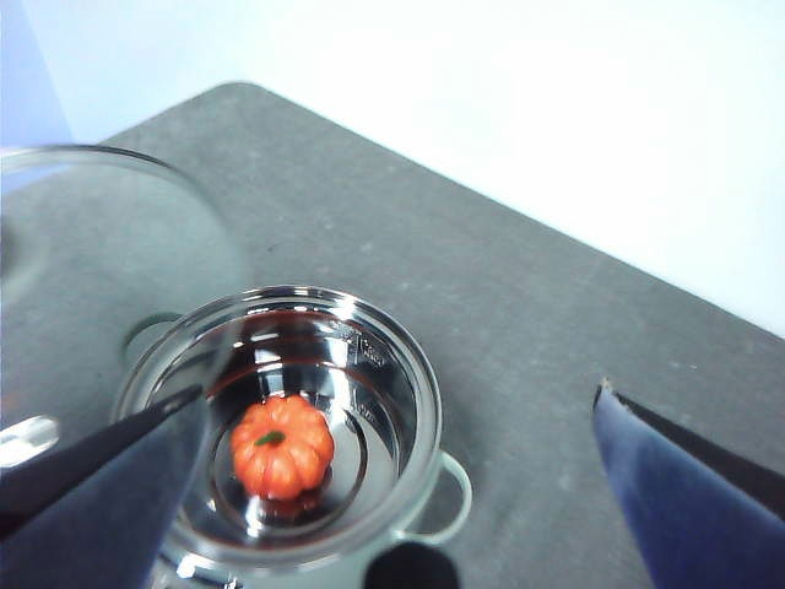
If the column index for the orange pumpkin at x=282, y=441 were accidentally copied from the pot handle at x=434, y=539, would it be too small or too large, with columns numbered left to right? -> Too large.
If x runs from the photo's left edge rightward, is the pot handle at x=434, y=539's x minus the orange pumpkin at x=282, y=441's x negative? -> No.
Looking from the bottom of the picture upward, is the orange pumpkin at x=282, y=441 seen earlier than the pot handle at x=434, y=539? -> No.
